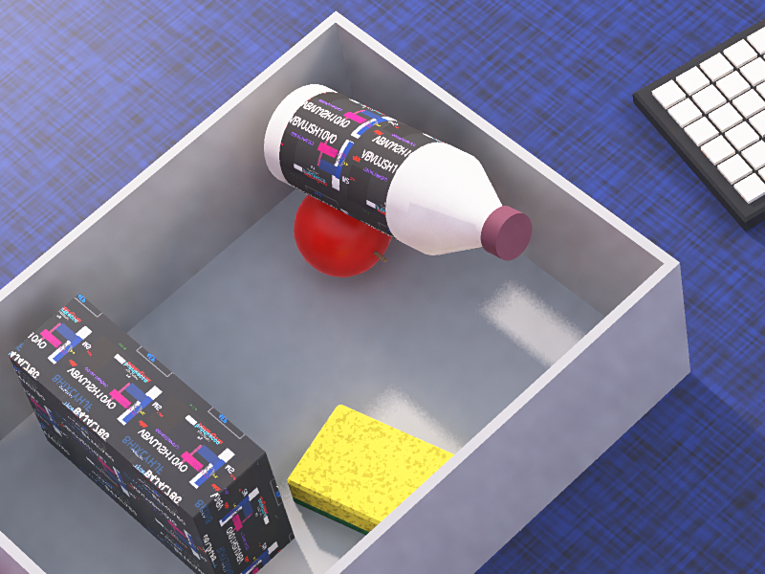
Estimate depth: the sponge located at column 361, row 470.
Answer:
approx. 1.82 m
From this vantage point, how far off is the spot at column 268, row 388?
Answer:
approx. 1.90 m
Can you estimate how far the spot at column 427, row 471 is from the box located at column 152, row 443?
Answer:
approx. 0.17 m
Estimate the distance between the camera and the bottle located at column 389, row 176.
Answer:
approx. 1.80 m
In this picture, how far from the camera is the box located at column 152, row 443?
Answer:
approx. 1.76 m
